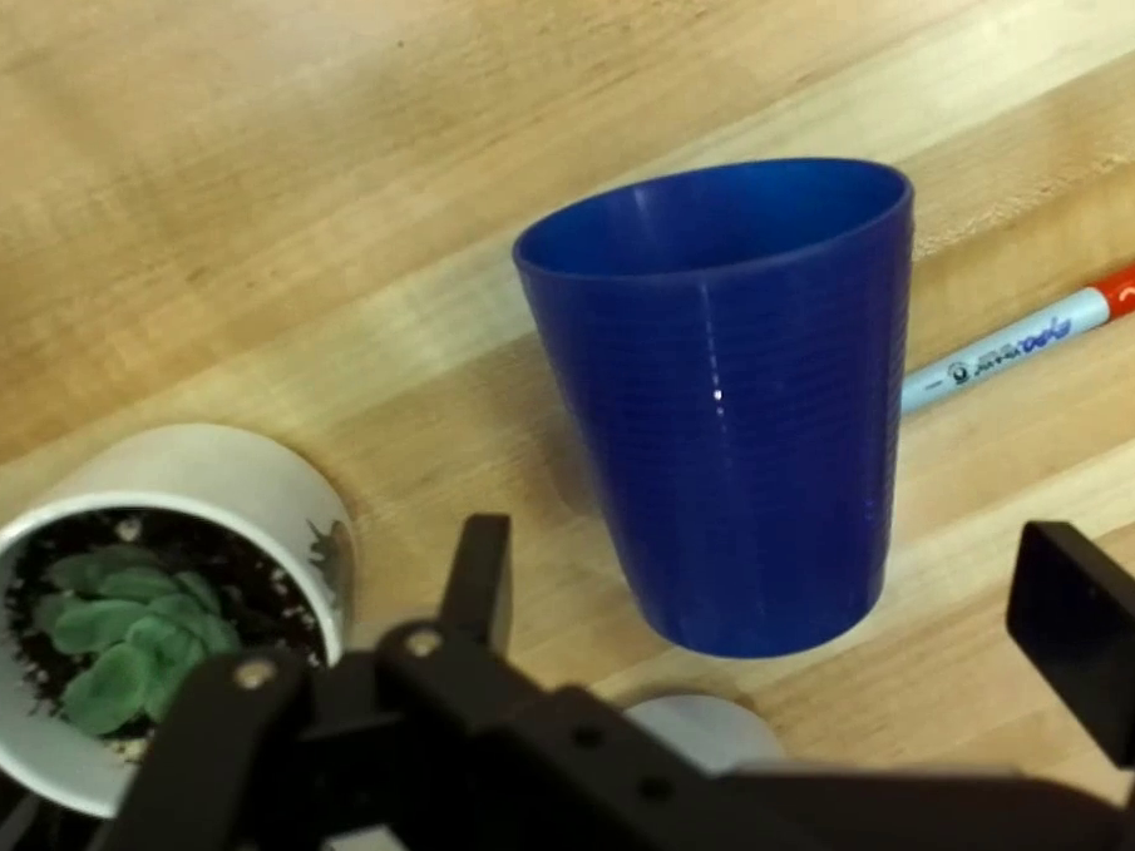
What width must the gripper clear to close on the dark blue cup?
(a) 0.068 meters (b) 0.047 meters (c) 0.022 meters (d) 0.032 meters
Answer: a
Which is nearer to the camera, would you say: the dark blue cup or the red-capped white marker?
(a) the red-capped white marker (b) the dark blue cup
Answer: b
Figure out the length of the dark blue cup.
(a) 0.056 meters (b) 0.112 meters
Answer: b
Measure the straight-line distance from the red-capped white marker seen at (1047, 328) to the succulent seen at (124, 627).
(a) 1.798 meters (b) 0.918 meters (c) 0.469 meters (d) 0.240 meters
Answer: d
What's the distance to the succulent from the camera position?
(a) 0.205 meters (b) 0.098 meters (c) 0.047 meters
Answer: a
